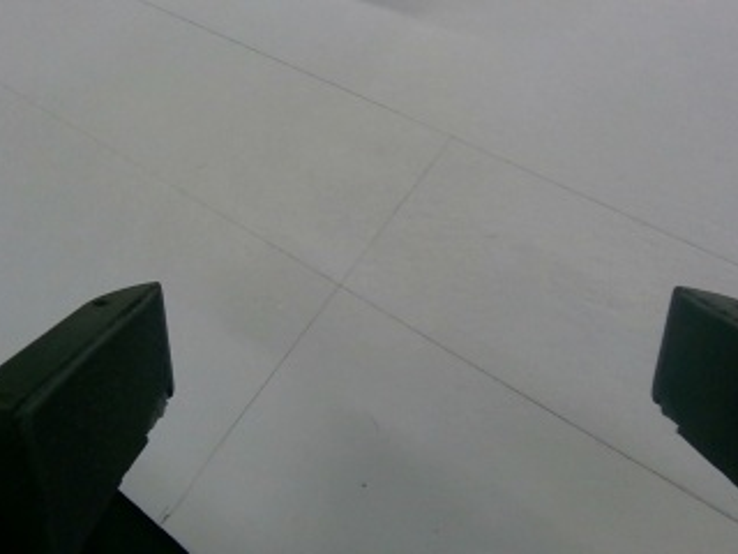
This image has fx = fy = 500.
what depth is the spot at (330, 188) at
roughly 23 centimeters
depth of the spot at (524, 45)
roughly 26 centimeters
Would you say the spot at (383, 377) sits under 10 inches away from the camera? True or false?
true
